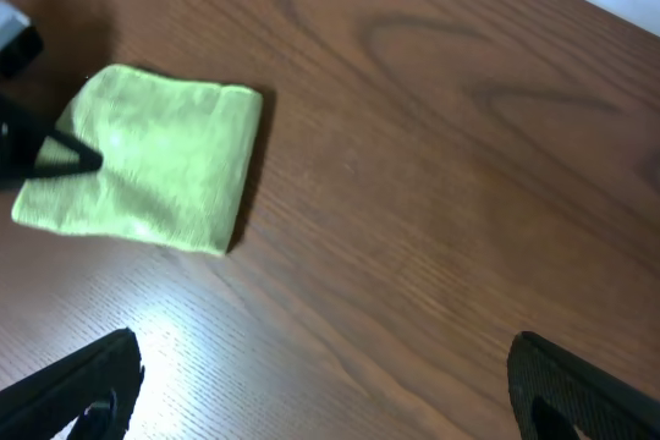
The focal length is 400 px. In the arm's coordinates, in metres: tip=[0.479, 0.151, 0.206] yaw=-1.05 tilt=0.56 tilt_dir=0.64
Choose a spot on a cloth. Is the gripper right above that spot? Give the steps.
Cloth: pixel (169, 127)
Where the gripper would land: (341, 299)
Error right in the image ≈ -0.137 m
Error up in the image ≈ 0.135 m
Image right, in the arm's axes = (cos(yaw), sin(yaw)) = (cos(-1.05), sin(-1.05)) = (0.498, -0.867)
Image up, in the arm's axes = (-sin(yaw), cos(yaw)) = (0.867, 0.498)
Move = error right × image right + error up × image up = -0.137 × (0.498, -0.867) + 0.135 × (0.867, 0.498) = (0.049, 0.186) m
Goal = tip + move = (0.479, 0.151) + (0.049, 0.186) = (0.528, 0.337) m
Length of the move = √(0.049² + 0.186²) = 0.192 m
Lined up (within 0.02 m)? 0.192 ≥ 0.02, so no
